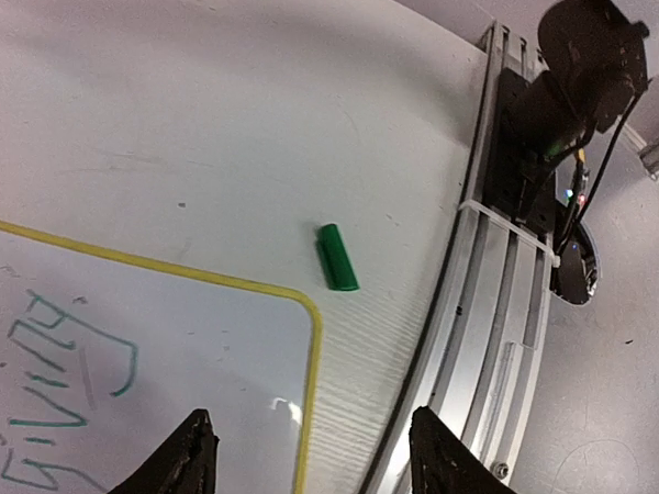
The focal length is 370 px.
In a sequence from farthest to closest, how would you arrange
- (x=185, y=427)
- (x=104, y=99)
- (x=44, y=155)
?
(x=104, y=99), (x=44, y=155), (x=185, y=427)

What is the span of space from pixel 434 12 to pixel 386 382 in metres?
0.42

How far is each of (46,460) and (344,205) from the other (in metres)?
0.24

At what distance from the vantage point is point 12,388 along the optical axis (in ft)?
0.46

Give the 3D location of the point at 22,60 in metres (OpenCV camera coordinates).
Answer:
(-0.258, -0.155, 0.212)

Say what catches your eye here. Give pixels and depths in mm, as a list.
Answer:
- aluminium rail [502, 287]: 242 mm

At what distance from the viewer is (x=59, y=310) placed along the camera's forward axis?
166 millimetres

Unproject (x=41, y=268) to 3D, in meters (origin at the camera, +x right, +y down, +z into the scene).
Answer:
(-0.165, 0.014, 0.170)

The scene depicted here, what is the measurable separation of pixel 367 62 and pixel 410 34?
0.294ft

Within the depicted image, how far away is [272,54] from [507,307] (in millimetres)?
267

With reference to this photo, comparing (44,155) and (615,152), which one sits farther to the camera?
(615,152)

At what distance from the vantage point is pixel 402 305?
22.7 cm

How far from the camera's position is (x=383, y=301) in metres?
0.22

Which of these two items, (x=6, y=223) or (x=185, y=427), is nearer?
(x=185, y=427)

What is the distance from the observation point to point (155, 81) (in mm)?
238

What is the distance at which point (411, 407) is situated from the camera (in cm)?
19.7

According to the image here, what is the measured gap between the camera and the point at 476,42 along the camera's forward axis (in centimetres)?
40.4

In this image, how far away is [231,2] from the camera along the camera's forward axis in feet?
0.97
